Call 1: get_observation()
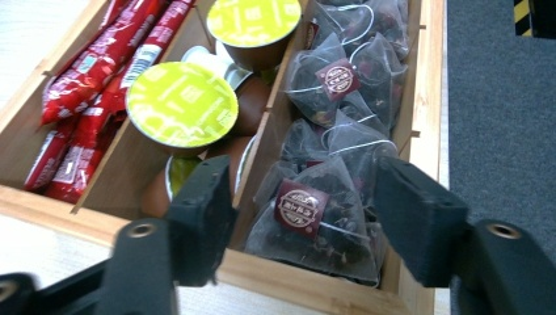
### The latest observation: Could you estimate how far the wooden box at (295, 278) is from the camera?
I'd estimate 10.5 cm.

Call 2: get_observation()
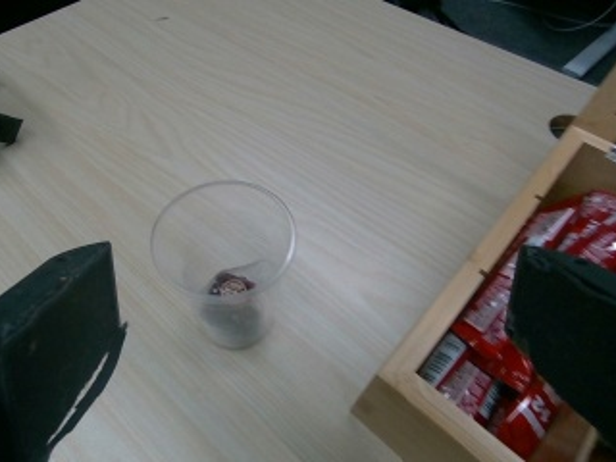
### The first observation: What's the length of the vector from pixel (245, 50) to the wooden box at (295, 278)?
It comes to 11.6 cm.

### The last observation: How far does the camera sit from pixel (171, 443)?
Pixel (171, 443) sits about 23.0 cm away.

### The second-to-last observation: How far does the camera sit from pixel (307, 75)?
Estimated at 16.4 cm.

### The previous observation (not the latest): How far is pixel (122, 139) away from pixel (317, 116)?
Somewhere around 10.7 cm.

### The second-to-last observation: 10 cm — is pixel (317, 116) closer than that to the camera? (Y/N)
N

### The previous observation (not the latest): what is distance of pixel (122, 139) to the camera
The camera is 14.4 cm from pixel (122, 139).

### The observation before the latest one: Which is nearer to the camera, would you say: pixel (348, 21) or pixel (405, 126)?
That's pixel (405, 126).

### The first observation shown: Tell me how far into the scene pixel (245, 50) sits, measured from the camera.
Its depth is about 15.4 cm.

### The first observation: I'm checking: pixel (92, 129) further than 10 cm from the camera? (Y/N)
Y

